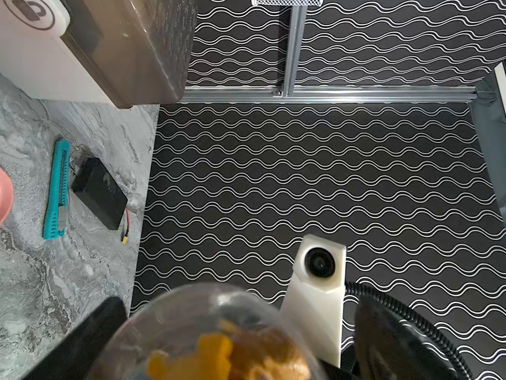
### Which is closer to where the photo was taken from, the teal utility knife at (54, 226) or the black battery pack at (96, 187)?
The teal utility knife.

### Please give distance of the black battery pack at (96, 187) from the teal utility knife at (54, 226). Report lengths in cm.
9.3 centimetres.

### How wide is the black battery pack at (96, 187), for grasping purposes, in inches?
2.7 inches.

